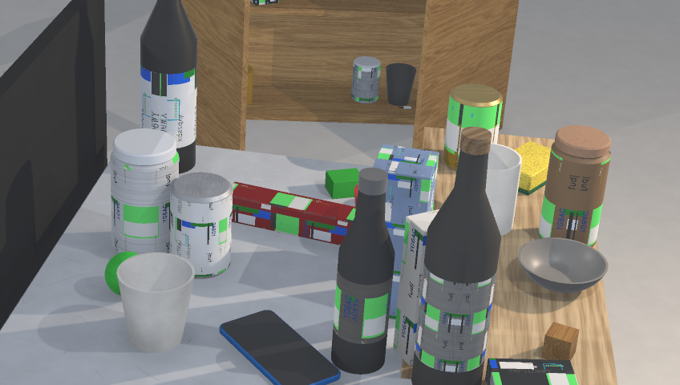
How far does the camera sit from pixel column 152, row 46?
approximately 1.80 metres
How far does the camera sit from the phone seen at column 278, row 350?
approximately 1.52 metres
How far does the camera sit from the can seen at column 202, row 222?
approximately 1.61 metres
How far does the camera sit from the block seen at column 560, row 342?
approximately 1.53 metres
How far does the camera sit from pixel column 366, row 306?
approximately 1.46 metres
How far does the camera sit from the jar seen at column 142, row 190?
approximately 1.63 metres
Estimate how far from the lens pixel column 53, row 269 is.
approximately 1.65 metres
